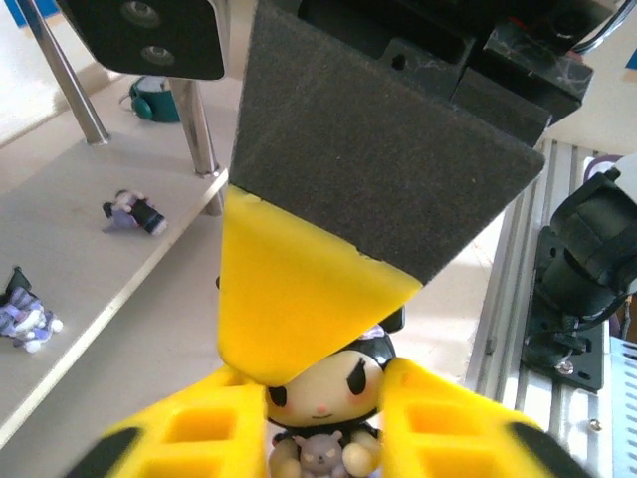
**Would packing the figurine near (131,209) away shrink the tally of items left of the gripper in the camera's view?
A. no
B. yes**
B

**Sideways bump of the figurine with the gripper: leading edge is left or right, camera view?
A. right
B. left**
B

